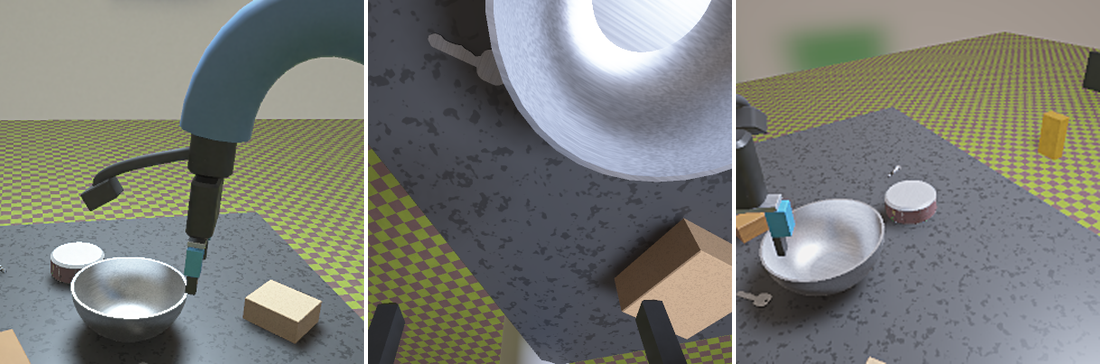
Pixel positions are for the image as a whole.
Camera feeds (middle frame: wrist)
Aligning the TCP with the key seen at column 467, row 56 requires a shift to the left.
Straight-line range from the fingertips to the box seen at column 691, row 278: 17.8 centimeters.
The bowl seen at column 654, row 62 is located 15.3 centimeters from the end effector's fingertips.
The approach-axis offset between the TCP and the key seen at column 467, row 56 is 13.1 centimeters.
